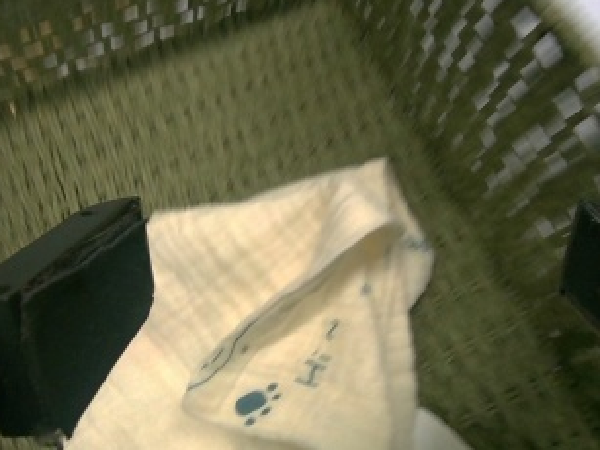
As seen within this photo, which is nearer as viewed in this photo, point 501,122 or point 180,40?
point 501,122

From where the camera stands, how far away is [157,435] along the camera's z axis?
0.175 meters

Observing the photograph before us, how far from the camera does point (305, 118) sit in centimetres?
23.8

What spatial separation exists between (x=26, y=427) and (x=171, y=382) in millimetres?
128

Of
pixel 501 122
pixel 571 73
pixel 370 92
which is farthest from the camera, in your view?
pixel 370 92

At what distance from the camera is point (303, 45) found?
0.254 metres

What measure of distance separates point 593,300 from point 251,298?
0.136 m

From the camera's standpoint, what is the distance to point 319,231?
181 millimetres

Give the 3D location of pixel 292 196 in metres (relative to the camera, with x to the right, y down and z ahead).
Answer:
(-0.003, -0.013, 0.188)

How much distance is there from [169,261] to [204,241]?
2.1 centimetres

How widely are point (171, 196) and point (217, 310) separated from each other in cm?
7.5

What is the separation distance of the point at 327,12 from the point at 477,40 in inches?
5.49

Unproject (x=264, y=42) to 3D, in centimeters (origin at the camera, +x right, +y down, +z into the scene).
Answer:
(-2.1, -11.1, 25.8)

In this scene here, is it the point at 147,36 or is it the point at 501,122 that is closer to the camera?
the point at 501,122

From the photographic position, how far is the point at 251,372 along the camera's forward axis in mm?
167

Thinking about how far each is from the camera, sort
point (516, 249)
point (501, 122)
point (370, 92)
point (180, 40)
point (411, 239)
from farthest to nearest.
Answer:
point (180, 40) > point (370, 92) > point (411, 239) > point (516, 249) > point (501, 122)

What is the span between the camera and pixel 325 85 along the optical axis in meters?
0.244

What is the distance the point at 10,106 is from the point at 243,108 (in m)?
0.142

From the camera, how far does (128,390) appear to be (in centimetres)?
18.8

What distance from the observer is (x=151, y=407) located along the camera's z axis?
7.14 inches

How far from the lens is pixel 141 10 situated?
0.245m

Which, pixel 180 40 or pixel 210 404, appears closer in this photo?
pixel 210 404

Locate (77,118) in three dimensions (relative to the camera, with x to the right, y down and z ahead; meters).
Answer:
(-0.130, -0.063, 0.256)
